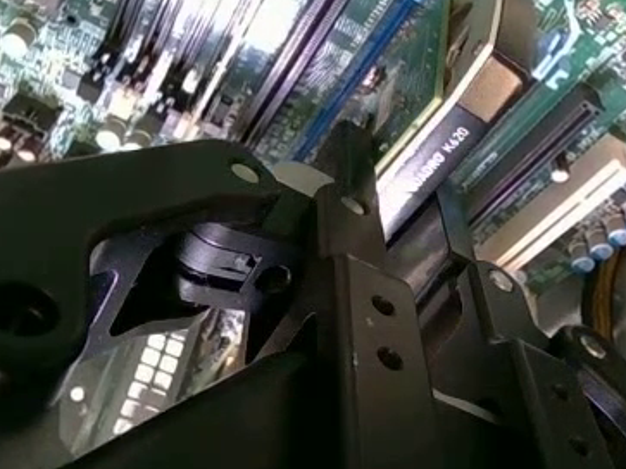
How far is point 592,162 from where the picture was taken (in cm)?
20.8

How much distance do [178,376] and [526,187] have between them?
133 millimetres

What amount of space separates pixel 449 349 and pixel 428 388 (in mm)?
32

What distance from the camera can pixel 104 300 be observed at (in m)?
0.095

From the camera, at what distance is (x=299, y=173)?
0.132 meters

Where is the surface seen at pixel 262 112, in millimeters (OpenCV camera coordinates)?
(-16, -39, 220)

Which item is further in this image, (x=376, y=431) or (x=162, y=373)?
(x=162, y=373)

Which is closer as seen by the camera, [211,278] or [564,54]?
[211,278]

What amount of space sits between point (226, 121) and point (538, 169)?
104mm

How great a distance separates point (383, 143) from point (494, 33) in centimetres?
3.2

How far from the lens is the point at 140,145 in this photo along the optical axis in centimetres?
23.3

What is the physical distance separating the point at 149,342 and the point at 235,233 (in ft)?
0.451

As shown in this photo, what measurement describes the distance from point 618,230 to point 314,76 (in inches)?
4.57

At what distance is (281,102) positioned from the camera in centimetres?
21.7

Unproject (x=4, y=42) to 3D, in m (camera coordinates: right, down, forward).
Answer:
(-0.093, -0.058, 0.209)

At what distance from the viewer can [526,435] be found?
0.084 m

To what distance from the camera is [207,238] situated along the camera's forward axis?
0.106m

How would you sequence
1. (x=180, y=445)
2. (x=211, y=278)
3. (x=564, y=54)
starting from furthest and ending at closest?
(x=564, y=54), (x=211, y=278), (x=180, y=445)

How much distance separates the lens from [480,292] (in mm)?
118

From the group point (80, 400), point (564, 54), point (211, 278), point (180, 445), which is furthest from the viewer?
point (80, 400)

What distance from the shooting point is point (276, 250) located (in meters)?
0.112

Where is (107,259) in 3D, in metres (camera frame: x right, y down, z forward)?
(-0.026, 0.003, 0.089)

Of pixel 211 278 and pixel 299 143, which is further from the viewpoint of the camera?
pixel 299 143
